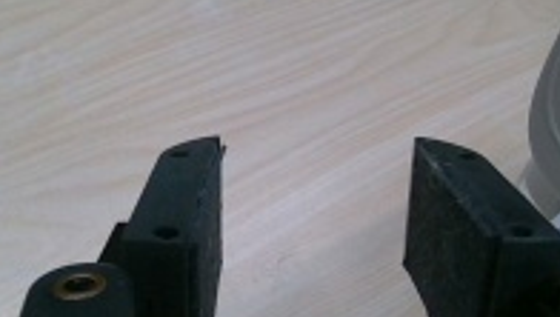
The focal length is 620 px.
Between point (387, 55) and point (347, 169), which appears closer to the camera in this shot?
point (347, 169)

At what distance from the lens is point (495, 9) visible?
1.345 feet

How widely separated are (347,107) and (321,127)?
0.022 meters

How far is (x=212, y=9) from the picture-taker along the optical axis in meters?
0.362

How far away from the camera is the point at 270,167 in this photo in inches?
11.32

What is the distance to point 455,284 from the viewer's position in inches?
3.56

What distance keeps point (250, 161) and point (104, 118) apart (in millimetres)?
72

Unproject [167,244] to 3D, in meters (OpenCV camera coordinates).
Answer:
(-0.015, 0.011, 0.080)

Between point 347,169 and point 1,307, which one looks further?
point 347,169

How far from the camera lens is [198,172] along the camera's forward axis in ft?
0.325

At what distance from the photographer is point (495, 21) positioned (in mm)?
400

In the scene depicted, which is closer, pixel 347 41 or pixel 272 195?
pixel 272 195

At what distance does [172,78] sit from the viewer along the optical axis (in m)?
0.318

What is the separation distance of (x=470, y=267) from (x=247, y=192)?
194 millimetres

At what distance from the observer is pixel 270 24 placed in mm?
362

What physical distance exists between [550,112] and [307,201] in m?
0.135

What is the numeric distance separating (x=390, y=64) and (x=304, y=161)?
9.5 cm

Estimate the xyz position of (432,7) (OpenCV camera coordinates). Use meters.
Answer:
(0.097, -0.096, 0.400)

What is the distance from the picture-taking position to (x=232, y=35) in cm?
34.9

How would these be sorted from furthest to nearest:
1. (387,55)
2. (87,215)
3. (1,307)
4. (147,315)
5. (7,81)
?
1. (387,55)
2. (7,81)
3. (87,215)
4. (1,307)
5. (147,315)

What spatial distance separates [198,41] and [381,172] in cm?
12.5

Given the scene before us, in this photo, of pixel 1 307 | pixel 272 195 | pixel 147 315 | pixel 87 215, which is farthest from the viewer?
pixel 272 195

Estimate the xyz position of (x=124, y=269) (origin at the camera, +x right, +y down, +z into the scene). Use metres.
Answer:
(-0.020, 0.014, 0.080)
